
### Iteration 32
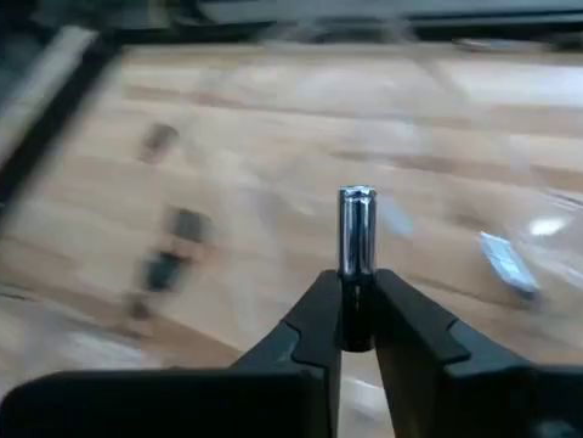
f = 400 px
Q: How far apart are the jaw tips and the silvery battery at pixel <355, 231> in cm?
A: 1.8 cm.

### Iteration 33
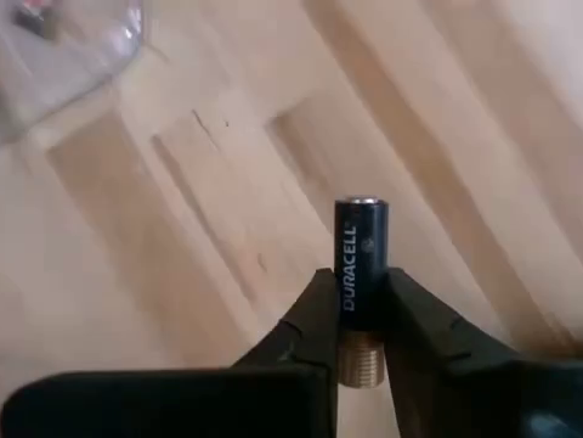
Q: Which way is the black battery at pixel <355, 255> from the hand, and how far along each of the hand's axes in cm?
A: Left: 0.2 cm / up: 1.6 cm / back: 1.2 cm.
